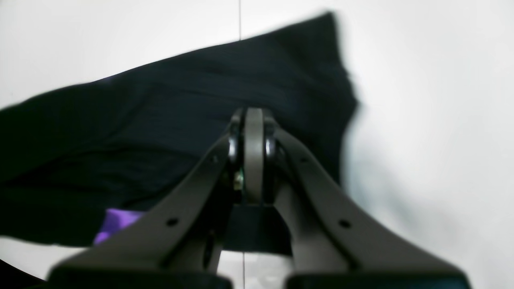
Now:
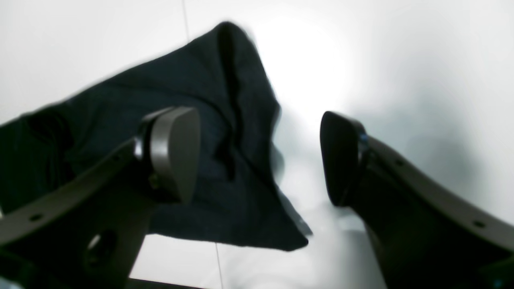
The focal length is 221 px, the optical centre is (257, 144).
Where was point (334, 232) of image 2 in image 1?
hidden
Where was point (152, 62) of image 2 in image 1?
[197, 51]
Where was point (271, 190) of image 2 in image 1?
hidden
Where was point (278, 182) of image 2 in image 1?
hidden
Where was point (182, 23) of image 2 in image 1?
[236, 18]
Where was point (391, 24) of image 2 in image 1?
[448, 42]
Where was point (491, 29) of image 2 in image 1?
out of view
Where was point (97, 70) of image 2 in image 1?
[127, 54]
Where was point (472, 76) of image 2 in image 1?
out of view
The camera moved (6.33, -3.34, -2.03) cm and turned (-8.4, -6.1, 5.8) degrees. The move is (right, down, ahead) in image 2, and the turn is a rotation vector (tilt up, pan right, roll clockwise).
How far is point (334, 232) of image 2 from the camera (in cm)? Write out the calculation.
Same point in image 1: hidden, so can't triangulate
Depth by eye: about 20.3 cm
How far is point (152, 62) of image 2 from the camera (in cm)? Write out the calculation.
Same point in image 1: (197, 51)
Lens distortion: small
Without the rotation = (197, 51) rotated by (8.4, 6.1, -5.8) degrees = (207, 19)
Disparity in x = 207 - 152 = 55 px
Pixels from centre = 207 - 257 = -50 px
Depth = (focal length * move right - pixels from centre * move ahead) / disparity = (221 * 6.33 - (-50) * (-2.03)) / 55 = (1398.93 - 101.5) / 55 = 1297.43 / 55 = 23.6 cm
